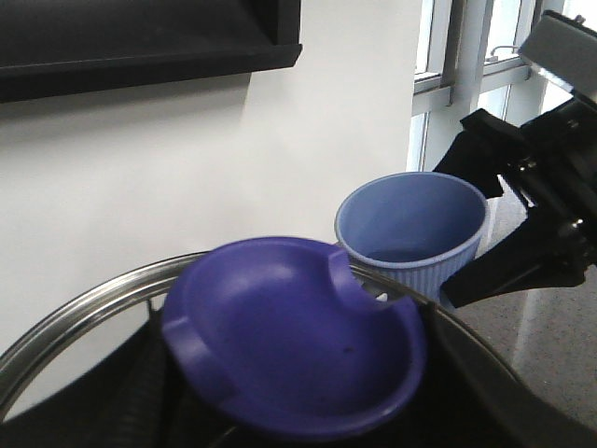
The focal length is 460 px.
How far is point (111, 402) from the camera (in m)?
0.064
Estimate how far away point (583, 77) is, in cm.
20.6
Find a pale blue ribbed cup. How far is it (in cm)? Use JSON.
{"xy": [413, 226], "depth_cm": 30.0}
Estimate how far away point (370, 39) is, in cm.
65.7
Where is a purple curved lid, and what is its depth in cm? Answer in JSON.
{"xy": [276, 336], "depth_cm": 10.1}
